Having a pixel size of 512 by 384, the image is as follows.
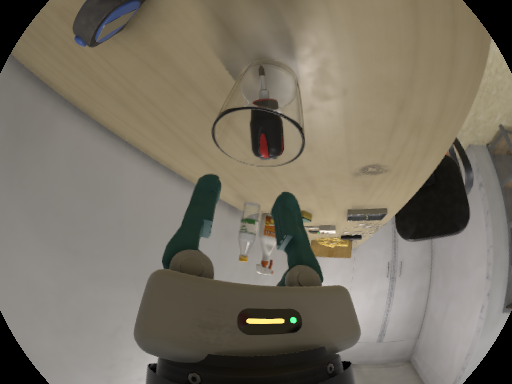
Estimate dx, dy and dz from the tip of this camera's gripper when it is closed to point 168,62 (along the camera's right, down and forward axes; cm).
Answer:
(-10.0, -16.0, 2.1)

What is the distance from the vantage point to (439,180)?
40.1cm

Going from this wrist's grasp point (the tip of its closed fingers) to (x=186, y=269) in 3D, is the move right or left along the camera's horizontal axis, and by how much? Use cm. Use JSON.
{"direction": "left", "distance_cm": 2.0}

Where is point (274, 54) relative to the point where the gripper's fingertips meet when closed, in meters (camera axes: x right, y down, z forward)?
(0.025, -0.143, 0.010)

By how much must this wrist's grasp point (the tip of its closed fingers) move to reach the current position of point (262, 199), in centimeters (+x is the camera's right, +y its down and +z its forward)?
(2.8, 2.2, 45.0)

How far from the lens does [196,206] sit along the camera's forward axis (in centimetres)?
9.0

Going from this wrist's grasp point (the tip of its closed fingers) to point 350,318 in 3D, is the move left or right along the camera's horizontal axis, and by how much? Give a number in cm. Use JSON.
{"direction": "right", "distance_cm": 3.9}

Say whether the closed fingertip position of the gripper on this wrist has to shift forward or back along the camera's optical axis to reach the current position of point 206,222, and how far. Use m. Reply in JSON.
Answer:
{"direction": "back", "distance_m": 0.039}

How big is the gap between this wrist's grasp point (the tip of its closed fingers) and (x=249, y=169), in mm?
268

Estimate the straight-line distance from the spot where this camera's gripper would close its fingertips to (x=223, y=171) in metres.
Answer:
0.306

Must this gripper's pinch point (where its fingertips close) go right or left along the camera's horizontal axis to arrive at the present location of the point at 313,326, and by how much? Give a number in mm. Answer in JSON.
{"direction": "right", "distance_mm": 23}

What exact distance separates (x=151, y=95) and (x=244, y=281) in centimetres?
82.8

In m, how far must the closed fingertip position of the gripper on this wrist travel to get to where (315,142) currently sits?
0.189

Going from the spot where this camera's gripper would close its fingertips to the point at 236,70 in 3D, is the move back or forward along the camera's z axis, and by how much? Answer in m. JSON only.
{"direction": "forward", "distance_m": 0.035}

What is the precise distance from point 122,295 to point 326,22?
599 millimetres

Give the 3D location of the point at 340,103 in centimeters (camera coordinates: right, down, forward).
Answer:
(10.5, -11.0, 17.4)

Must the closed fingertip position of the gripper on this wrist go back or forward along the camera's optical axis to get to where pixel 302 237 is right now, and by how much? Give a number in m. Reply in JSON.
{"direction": "back", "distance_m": 0.029}

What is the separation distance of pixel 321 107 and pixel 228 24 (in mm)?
148

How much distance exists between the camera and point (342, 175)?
0.336 meters

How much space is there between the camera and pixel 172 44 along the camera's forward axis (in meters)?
0.121
